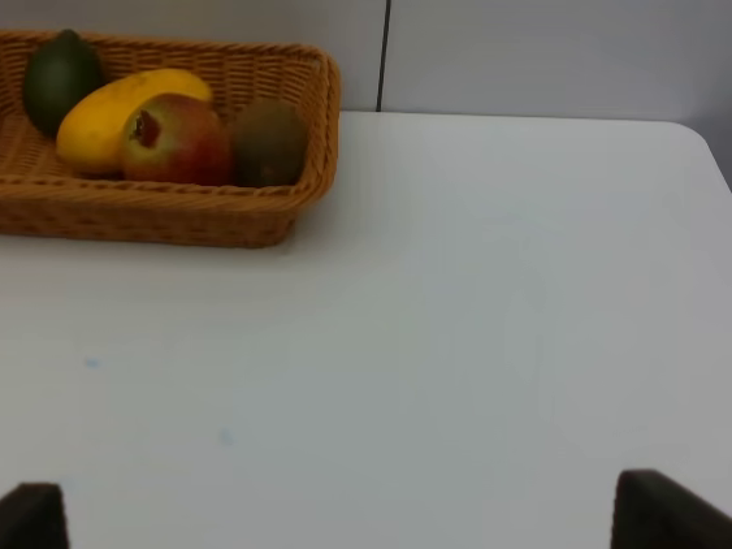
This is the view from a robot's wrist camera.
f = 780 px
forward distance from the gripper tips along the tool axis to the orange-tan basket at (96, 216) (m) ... 0.414
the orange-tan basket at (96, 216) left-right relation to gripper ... left
